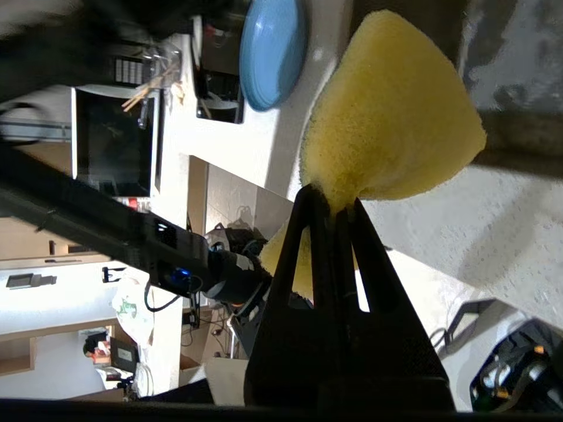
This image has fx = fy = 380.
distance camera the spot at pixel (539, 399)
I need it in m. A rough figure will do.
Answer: 0.8 m
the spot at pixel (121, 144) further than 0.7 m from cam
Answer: Yes
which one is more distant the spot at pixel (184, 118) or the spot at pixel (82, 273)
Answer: The spot at pixel (82, 273)
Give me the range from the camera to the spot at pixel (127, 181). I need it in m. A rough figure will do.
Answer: 1.4 m
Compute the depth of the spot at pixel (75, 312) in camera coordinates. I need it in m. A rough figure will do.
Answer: 3.3 m
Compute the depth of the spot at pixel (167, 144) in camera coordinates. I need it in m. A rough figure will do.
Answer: 1.3 m
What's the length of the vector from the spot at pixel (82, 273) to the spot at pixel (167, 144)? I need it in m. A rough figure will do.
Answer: 2.5 m
